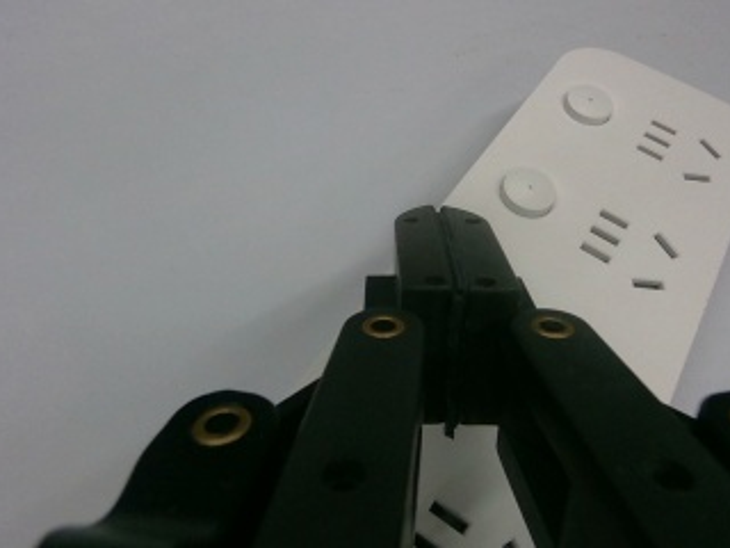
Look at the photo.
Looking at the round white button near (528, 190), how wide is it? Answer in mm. 14 millimetres
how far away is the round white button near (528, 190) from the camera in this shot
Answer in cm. 13.2 centimetres
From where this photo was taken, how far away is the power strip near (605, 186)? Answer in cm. 13.7 centimetres
